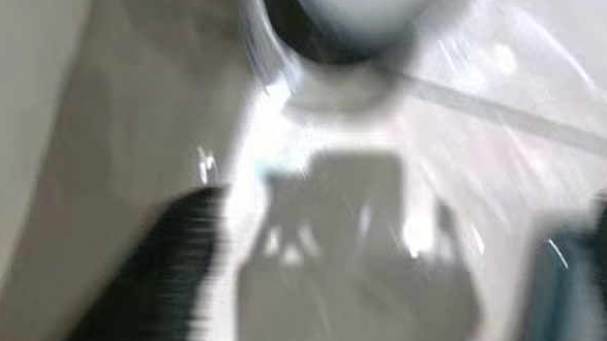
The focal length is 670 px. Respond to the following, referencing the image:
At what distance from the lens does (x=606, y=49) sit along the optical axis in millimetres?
340

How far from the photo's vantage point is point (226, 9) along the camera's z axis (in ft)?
1.11

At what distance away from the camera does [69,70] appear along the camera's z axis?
32.8cm

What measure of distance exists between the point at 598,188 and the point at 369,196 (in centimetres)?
11.9

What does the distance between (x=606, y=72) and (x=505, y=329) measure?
0.14 meters

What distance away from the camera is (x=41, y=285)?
32.2cm

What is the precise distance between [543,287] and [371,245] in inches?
3.49

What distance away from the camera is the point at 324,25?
166 mm

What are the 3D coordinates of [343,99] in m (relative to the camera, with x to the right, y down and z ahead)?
(0.021, -0.035, 0.336)

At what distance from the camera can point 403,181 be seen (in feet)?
1.10

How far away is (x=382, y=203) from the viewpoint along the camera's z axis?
335mm

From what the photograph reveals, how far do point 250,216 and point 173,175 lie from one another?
0.04 meters

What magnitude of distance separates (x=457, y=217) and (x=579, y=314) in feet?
0.26

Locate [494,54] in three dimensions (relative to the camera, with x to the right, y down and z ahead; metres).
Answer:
(0.097, -0.058, 0.338)

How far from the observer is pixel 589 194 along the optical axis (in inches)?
13.24

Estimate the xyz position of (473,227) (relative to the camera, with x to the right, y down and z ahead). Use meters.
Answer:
(0.087, 0.029, 0.335)

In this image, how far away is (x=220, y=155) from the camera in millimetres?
332

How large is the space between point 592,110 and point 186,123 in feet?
0.67
